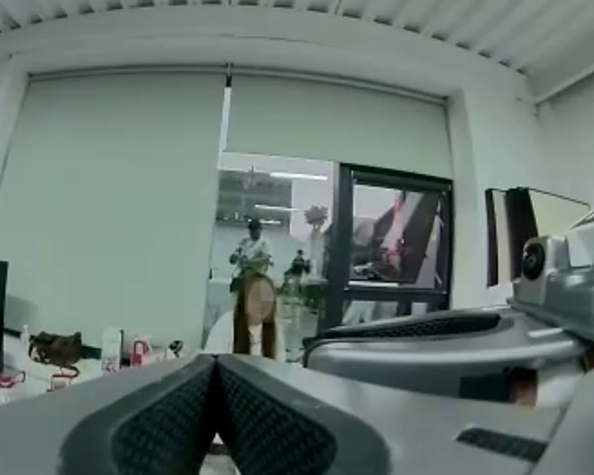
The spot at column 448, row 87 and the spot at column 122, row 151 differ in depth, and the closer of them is the spot at column 122, row 151.
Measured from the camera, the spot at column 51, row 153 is 146 cm away.
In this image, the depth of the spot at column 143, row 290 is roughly 159 cm.
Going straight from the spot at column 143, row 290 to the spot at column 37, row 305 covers 87 cm.
